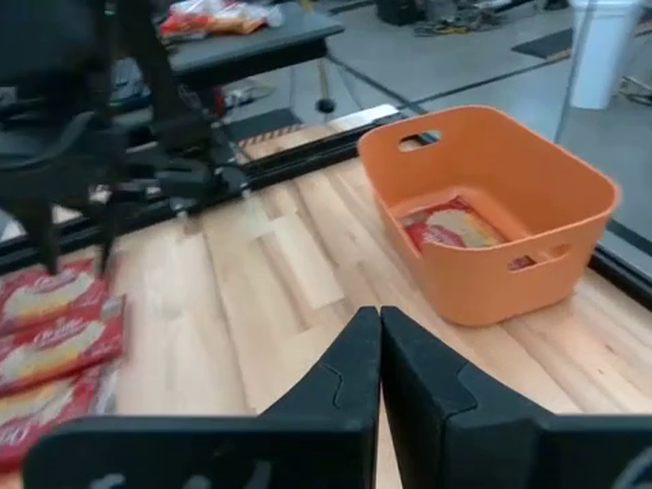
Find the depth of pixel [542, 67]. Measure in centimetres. Looks like 314.0cm.
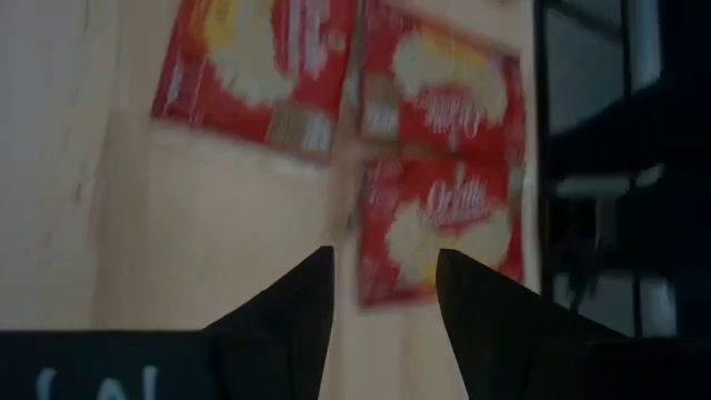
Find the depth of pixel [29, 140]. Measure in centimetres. Looks like 18.7cm.
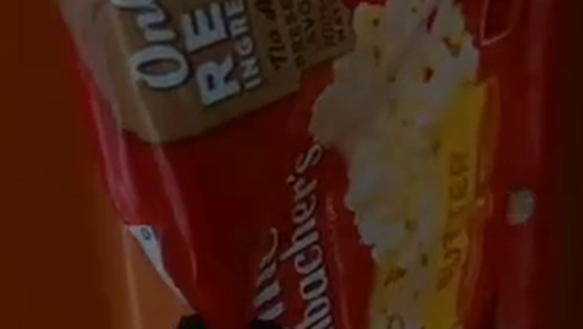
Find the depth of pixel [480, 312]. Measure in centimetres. Looks like 17.7cm.
